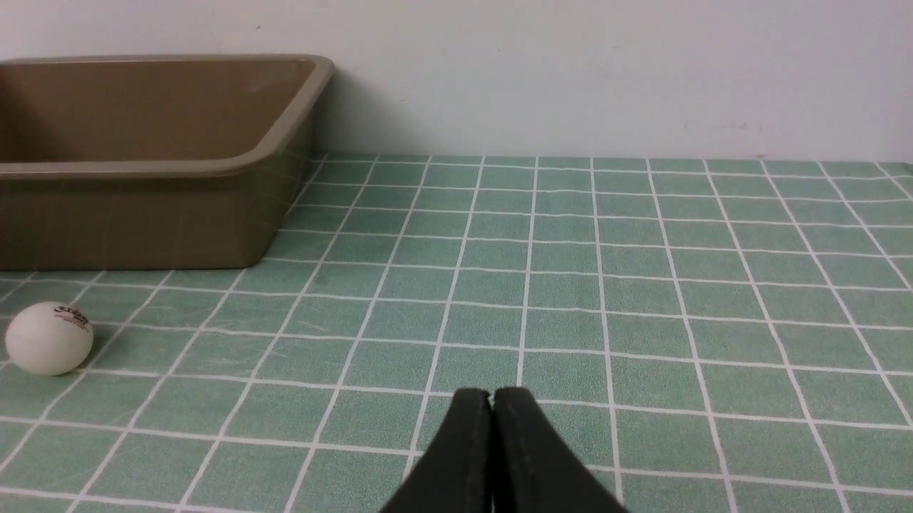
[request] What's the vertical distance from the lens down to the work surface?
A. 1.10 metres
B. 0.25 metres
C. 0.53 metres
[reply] B. 0.25 metres
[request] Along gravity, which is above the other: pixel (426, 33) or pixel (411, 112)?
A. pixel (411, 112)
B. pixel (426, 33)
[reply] B. pixel (426, 33)
